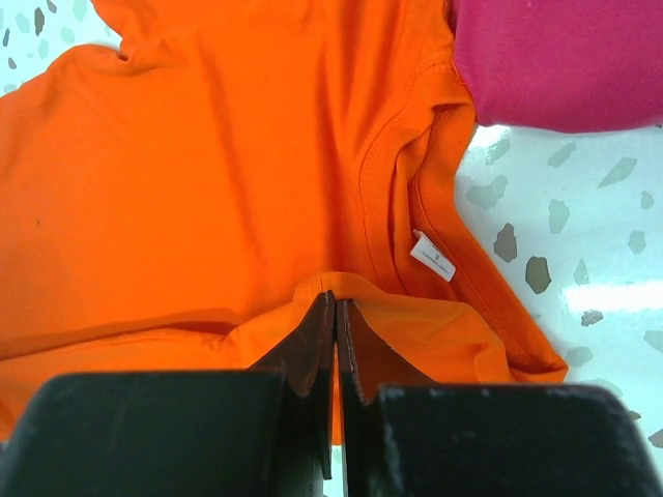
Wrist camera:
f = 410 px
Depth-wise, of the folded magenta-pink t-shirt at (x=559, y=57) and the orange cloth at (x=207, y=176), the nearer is the folded magenta-pink t-shirt.
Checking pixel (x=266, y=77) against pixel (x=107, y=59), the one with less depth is pixel (x=266, y=77).
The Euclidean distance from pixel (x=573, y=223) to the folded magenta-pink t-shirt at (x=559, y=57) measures 3.3 inches.
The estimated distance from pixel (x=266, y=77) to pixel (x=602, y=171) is 7.5 inches.
